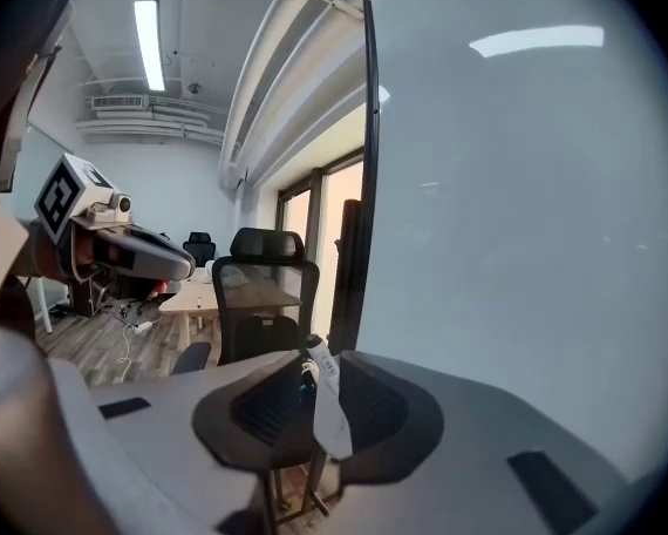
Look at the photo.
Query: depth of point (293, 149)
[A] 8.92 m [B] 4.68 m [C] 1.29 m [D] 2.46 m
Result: C
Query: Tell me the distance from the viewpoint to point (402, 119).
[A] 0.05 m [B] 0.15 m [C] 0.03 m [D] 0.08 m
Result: B
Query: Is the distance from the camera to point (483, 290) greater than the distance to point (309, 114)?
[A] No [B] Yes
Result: A
